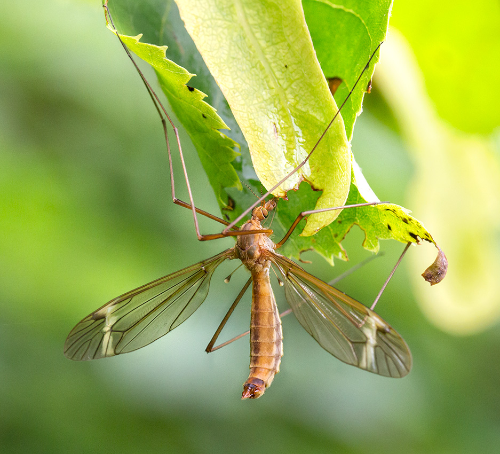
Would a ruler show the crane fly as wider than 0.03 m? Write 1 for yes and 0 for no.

1

